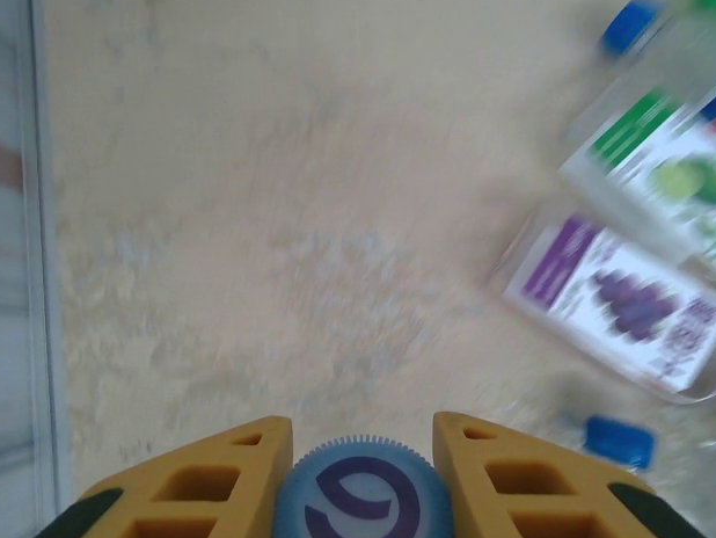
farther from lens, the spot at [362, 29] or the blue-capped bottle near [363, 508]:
the spot at [362, 29]
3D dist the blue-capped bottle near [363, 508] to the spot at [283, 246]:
23.7cm
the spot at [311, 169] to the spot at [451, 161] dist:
9.4cm
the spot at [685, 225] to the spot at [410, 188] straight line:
15.4cm
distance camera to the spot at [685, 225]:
23.7cm
